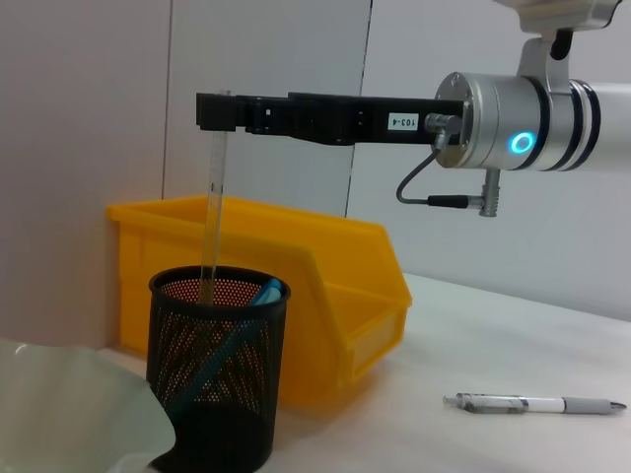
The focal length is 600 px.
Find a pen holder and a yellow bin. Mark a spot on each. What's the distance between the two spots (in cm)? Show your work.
Pen holder: pixel (213, 362), depth: about 32.4 cm
Yellow bin: pixel (336, 261), depth: about 53.0 cm
Offset across the image: about 8.9 cm
Depth offset = 53.0 - 32.4 = 20.6 cm
Straight-line distance = sqrt(offset across the image^2 + depth offset^2) = sqrt(8.9^2 + 20.6^2) = 22.4 cm
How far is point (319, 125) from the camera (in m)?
0.338
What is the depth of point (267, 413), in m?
0.353
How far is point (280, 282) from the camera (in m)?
0.370
